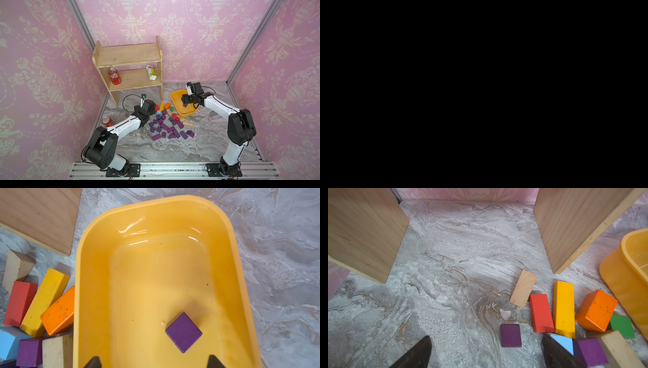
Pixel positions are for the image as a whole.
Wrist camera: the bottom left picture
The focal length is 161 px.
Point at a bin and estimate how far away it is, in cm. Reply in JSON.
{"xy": [95, 286], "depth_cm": 18.9}
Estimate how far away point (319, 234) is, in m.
0.199
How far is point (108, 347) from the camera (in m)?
0.201
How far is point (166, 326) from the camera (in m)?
0.205
